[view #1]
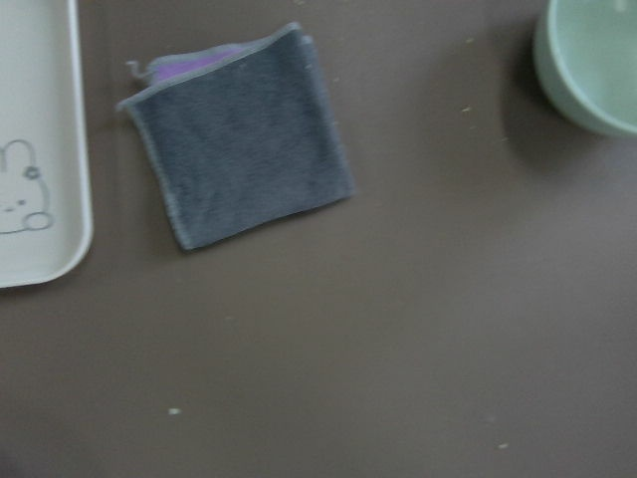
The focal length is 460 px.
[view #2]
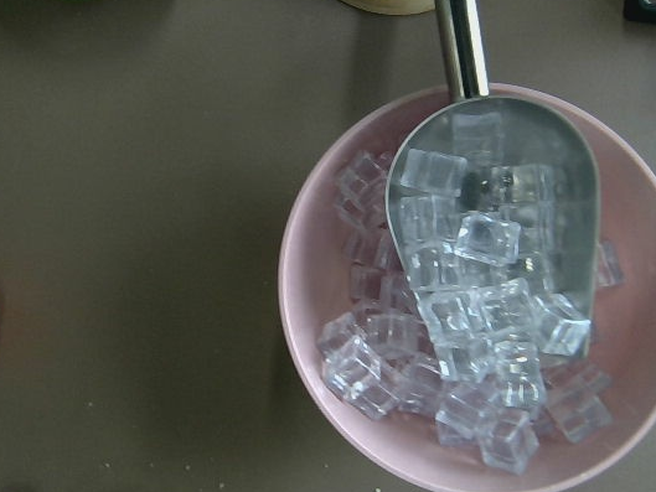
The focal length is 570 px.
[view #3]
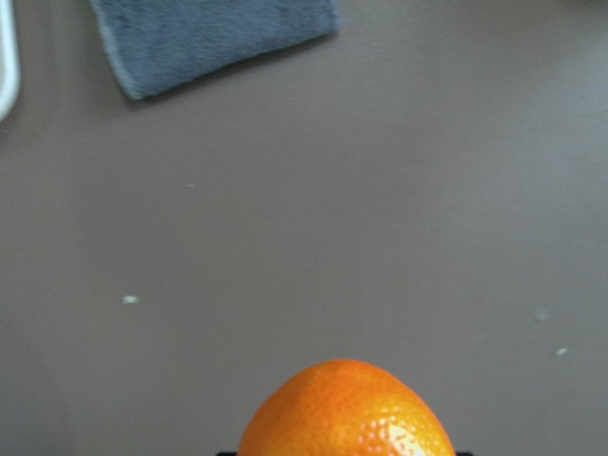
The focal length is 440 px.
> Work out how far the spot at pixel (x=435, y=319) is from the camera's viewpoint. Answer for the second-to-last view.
29.0cm
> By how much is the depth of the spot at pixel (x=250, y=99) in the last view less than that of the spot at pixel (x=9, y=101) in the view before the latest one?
13.4cm
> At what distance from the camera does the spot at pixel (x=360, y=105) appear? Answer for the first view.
32.4cm
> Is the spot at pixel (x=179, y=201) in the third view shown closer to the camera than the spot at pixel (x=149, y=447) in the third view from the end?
Yes
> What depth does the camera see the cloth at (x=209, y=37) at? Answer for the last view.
23.6cm
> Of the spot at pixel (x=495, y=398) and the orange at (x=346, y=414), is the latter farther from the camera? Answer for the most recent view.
No
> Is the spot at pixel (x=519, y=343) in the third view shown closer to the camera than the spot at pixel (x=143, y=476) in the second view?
Yes
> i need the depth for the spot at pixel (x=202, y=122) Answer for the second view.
38.0cm
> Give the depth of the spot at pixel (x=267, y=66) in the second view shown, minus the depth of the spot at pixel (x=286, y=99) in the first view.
7.3cm
